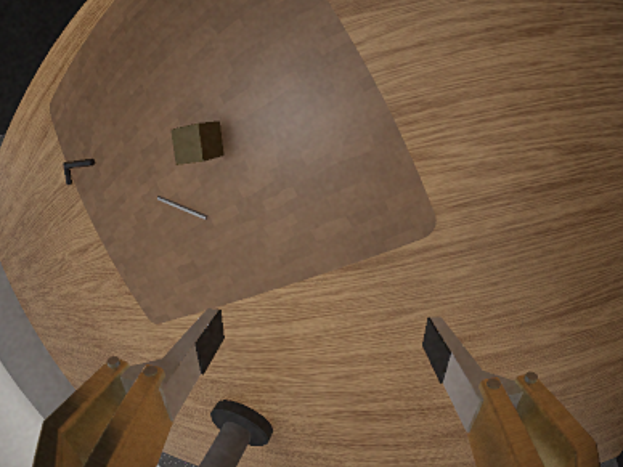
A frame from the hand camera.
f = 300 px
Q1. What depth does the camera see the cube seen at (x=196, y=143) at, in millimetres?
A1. 187mm

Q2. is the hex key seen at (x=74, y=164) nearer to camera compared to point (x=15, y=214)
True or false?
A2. true

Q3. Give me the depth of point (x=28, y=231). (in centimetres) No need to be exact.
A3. 40cm

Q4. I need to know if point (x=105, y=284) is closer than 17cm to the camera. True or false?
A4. false

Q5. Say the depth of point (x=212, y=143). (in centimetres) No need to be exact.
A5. 20cm

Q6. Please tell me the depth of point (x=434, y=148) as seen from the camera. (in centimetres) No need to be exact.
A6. 17cm

